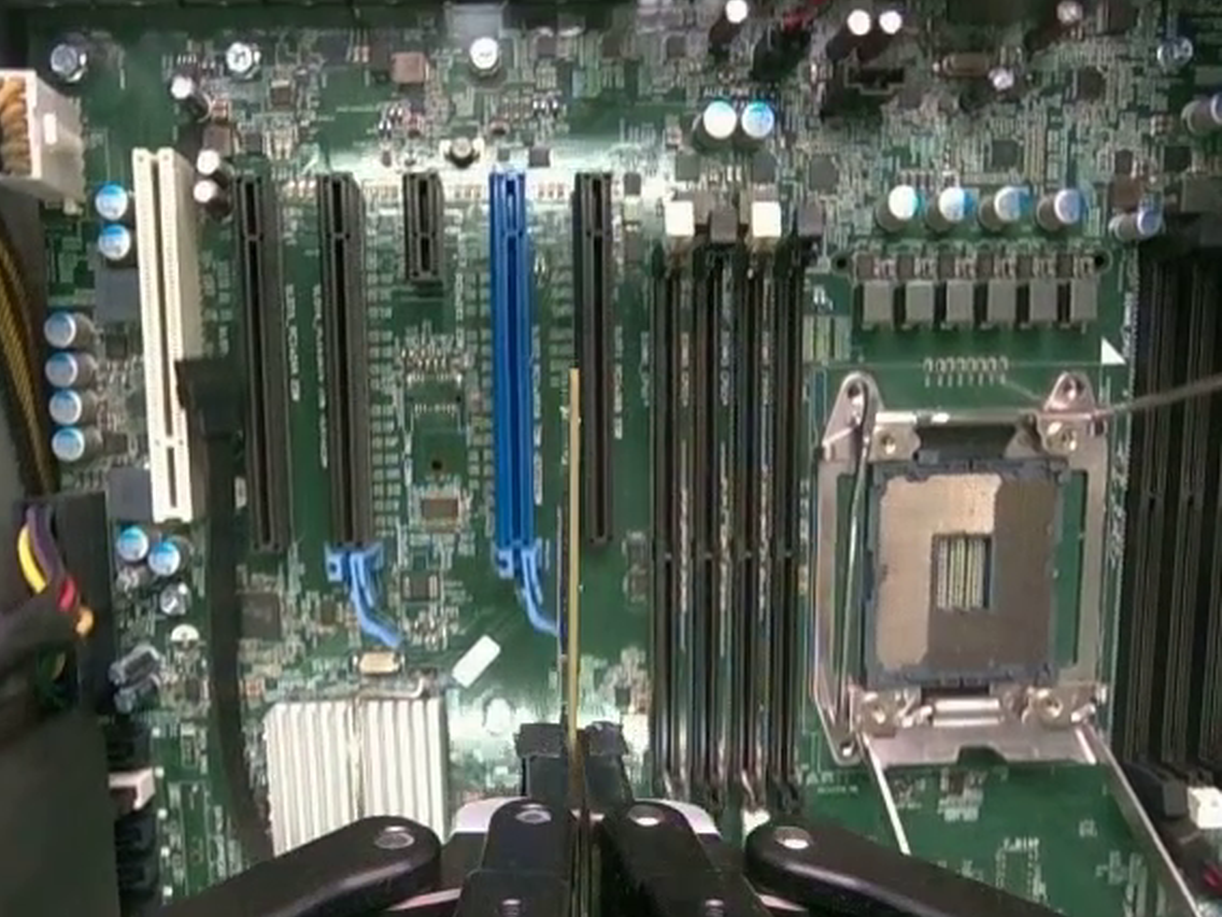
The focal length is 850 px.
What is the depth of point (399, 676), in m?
0.221
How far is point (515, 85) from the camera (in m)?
0.207
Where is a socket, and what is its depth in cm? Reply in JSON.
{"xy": [960, 569], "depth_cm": 22.0}
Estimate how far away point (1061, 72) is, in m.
0.209
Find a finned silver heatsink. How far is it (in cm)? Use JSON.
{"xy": [353, 763], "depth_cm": 21.6}
